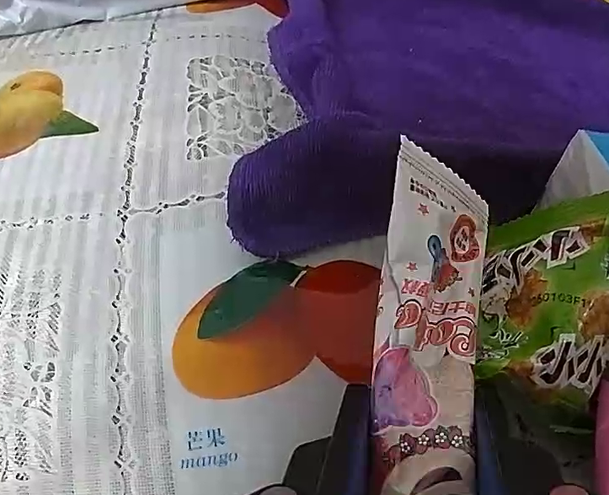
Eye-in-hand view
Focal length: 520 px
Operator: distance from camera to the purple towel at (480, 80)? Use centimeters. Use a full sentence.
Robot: Along the camera's viewing axis, the purple towel at (480, 80) is 26.7 cm out.
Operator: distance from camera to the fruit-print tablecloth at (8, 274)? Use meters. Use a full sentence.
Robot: From where the picture was taken, the fruit-print tablecloth at (8, 274) is about 0.166 m away.
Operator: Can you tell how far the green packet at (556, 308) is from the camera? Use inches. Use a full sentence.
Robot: The green packet at (556, 308) lies at roughly 4.9 in from the camera.
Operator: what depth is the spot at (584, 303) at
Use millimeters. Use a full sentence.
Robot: Measured from the camera, the spot at (584, 303) is 122 mm away.
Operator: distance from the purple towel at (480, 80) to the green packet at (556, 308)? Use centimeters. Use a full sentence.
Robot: Measured in 3D, the distance from the purple towel at (480, 80) to the green packet at (556, 308) is 18.2 cm.
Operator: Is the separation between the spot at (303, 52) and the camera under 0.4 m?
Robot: Yes.
